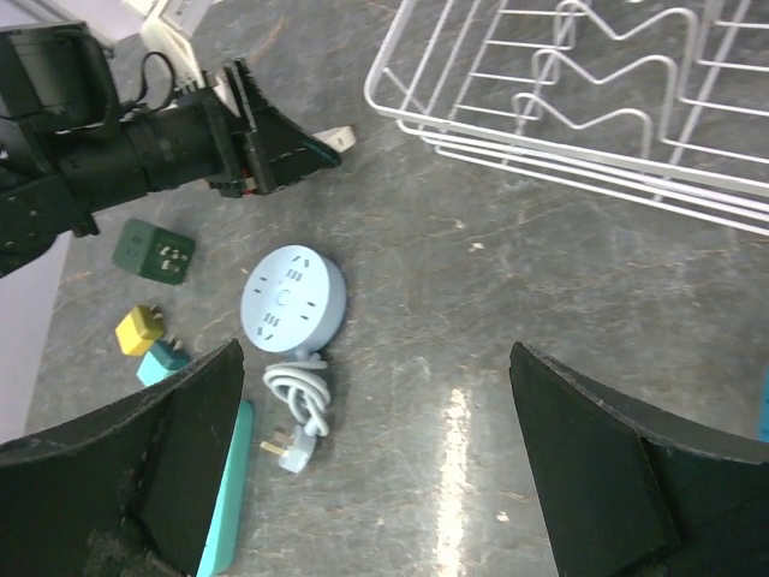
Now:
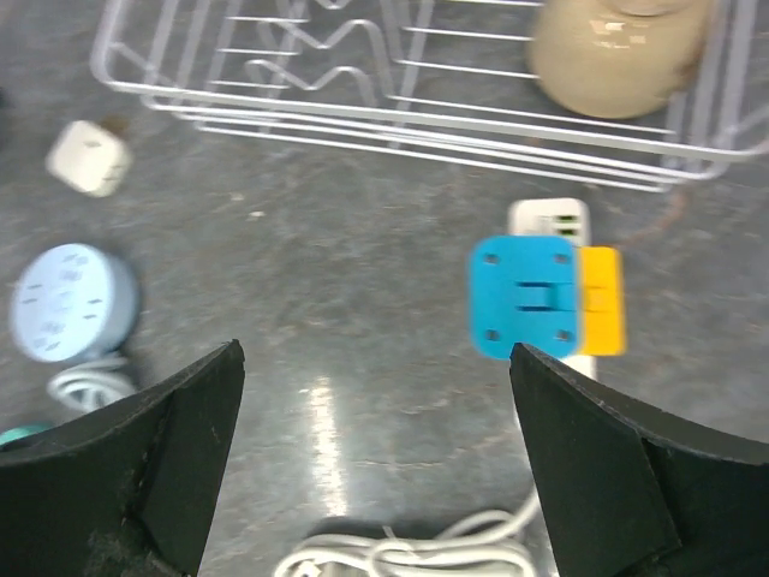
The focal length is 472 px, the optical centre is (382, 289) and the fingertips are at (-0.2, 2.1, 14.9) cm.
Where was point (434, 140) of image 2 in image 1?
[711, 199]
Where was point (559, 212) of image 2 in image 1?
out of view
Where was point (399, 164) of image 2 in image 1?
[654, 217]
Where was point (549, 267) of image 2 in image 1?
out of view
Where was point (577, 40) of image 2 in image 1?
out of view
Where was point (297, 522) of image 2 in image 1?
out of view
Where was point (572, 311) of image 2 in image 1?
out of view
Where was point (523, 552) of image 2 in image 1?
out of view
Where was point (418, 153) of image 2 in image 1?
[682, 209]
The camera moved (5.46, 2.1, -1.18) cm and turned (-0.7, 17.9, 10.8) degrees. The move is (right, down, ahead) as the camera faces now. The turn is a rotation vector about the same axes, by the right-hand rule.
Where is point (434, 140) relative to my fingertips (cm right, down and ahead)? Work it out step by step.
In image 1: (711, 199)
Lens distortion: small
With the camera's turn undone = (711, 199) rotated by (0.7, -17.9, -10.8) degrees = (508, 167)
Shift in x = 508 - 434 = 74 px
Pixels from centre = 508 - 382 = 126 px
Depth = (focal length × move right - pixels from centre × move ahead) / shift = (472 × 5.46 - 126 × (-1.18)) / 74 = (2577.12 - (-148.68)) / 74 = 2725.8 / 74 = 36.8 cm
Right of the camera ≈ 4.1 cm
Down from the camera ≈ -11.8 cm
Offset = (right, down, depth) - fingertips = (4.1, -11.8, 36.8) - (-0.2, 2.1, 14.9) = (4.3, -13.9, 21.9) cm
Would closing now pinch that exact spot? no
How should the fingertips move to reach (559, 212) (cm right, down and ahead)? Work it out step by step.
In image 1: out of view, so can't triangulate
Depth ≈ 31.9 cm
Right of the camera ≈ 12.1 cm
Down from the camera ≈ -5.3 cm
Offset = (right, down, depth) - fingertips = (12.1, -5.3, 31.9) - (-0.2, 2.1, 14.9) = (12.3, -7.4, 17.0) cm
Would closing now pinch that exact spot? no
